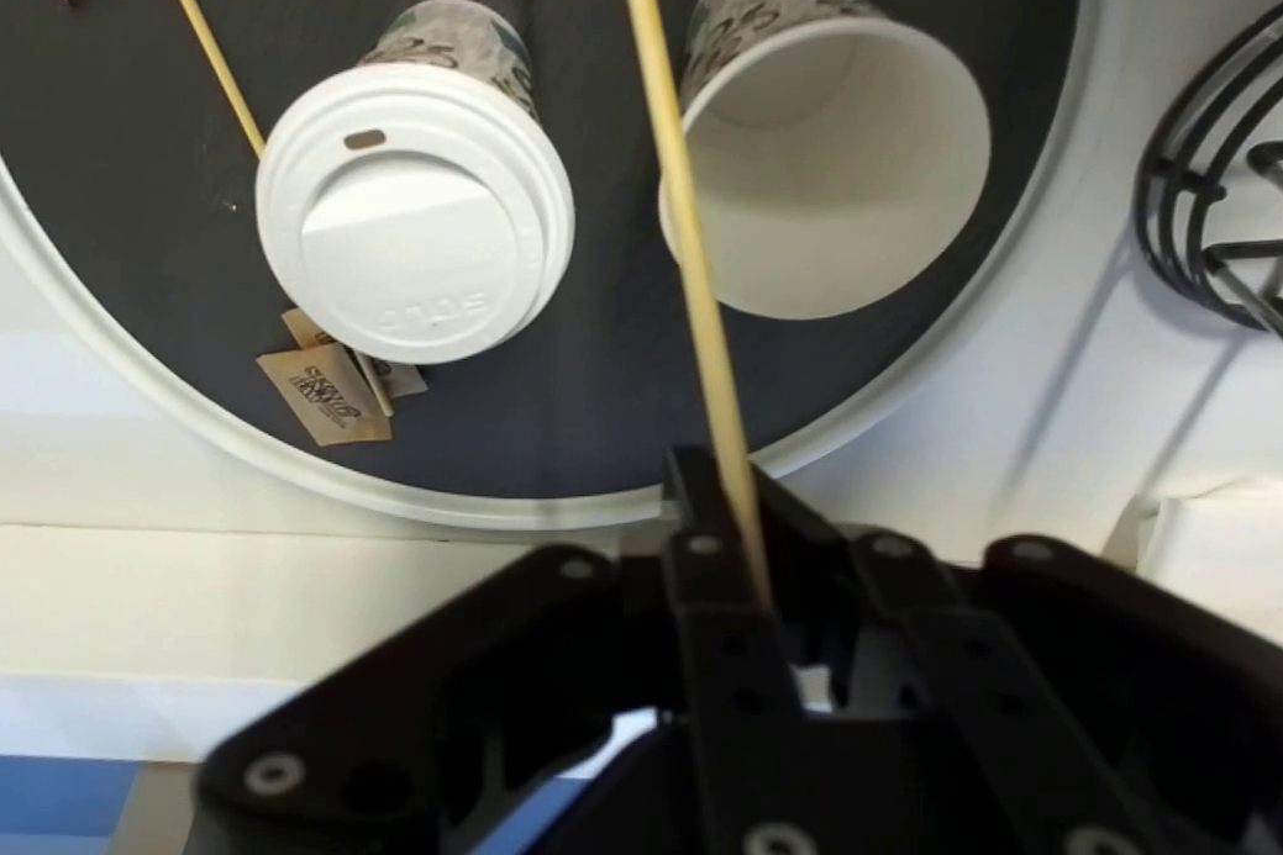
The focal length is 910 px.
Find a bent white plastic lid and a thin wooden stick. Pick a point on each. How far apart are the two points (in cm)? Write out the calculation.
Bent white plastic lid: at (414, 186), depth ≈ 24.7 cm
Thin wooden stick: at (238, 100), depth ≈ 35.5 cm
Offset across the image ≈ 10.5 cm
Depth offset = 35.5 − 24.7 = 10.8 cm
Total distance = √(offset across the image² + depth offset²) = √(10.5² + 10.8²) = 15.1 cm
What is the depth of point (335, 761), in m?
0.086
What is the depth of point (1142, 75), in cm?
35.9
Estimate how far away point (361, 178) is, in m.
0.247
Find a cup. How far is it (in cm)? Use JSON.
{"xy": [831, 100], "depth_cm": 32.9}
